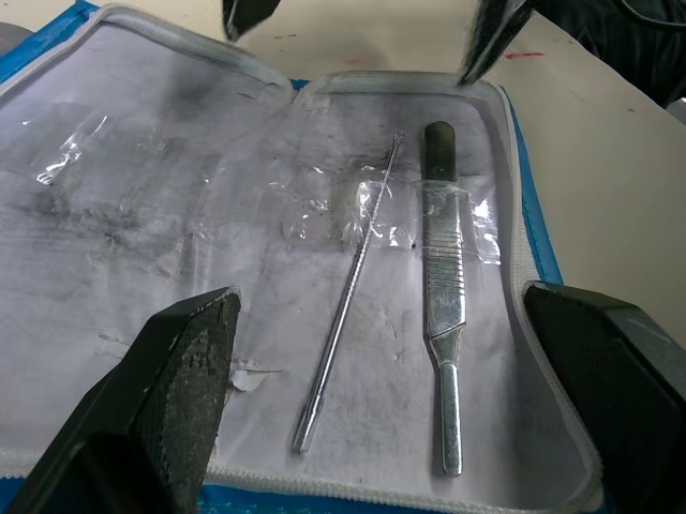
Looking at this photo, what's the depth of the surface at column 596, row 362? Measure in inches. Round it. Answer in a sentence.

In camera coordinates, the surface at column 596, row 362 has a depth of 3 in.

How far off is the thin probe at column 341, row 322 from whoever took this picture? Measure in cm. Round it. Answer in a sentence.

The camera sees the thin probe at column 341, row 322 at a depth of 10 cm.

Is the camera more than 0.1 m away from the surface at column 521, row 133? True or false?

true

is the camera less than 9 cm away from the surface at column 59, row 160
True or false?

false

